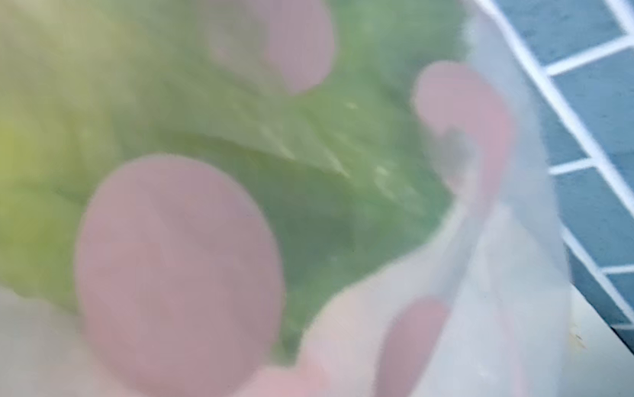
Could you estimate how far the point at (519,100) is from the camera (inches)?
Around 11.2 inches.
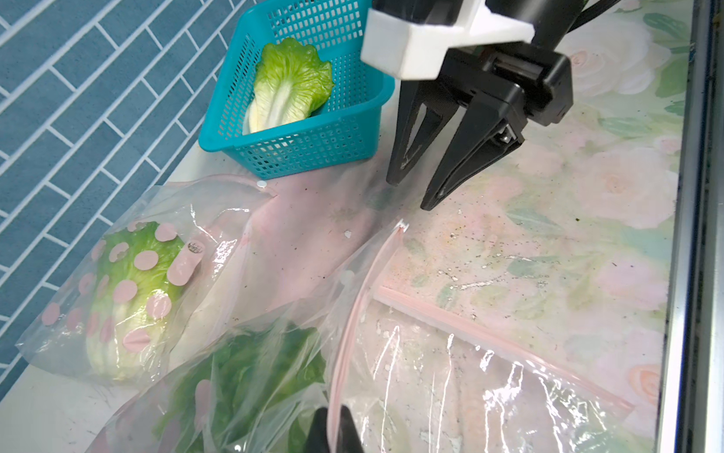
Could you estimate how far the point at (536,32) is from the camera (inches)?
Around 7.3 inches.
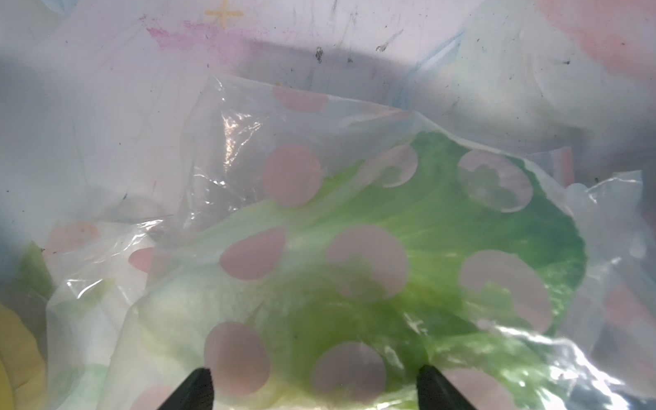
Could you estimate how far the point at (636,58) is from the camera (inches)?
Around 8.0 inches.
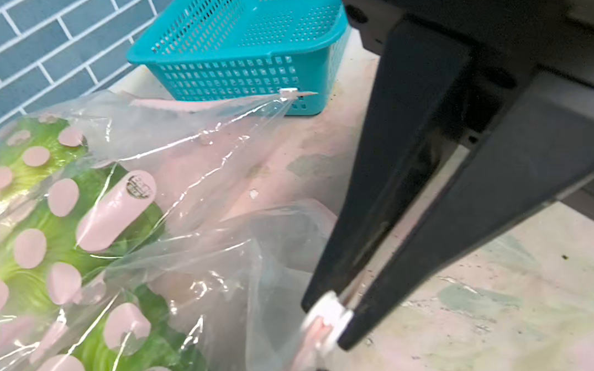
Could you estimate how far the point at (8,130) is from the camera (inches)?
Around 14.3 inches.
